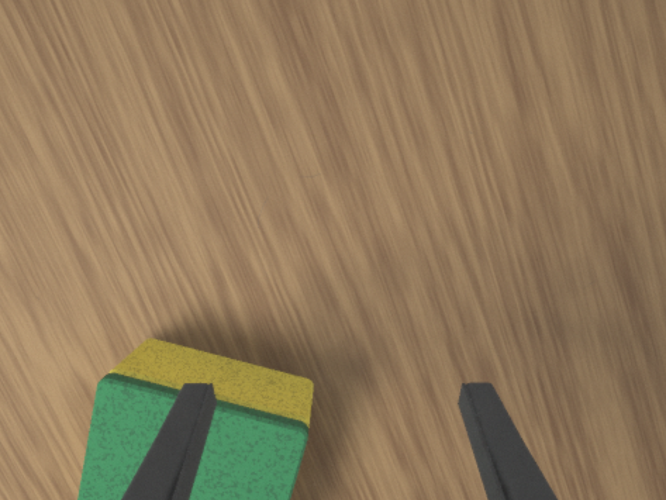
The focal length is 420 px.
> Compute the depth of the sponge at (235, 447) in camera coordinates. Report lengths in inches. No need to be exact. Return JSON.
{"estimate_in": 6}
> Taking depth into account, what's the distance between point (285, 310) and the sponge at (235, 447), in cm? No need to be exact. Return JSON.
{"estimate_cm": 5}
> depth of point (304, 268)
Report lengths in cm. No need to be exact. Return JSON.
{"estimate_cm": 17}
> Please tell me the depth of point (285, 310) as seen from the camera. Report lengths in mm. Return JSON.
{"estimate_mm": 177}
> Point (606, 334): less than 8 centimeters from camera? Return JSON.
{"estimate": false}
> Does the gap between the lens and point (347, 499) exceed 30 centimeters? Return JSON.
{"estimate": false}
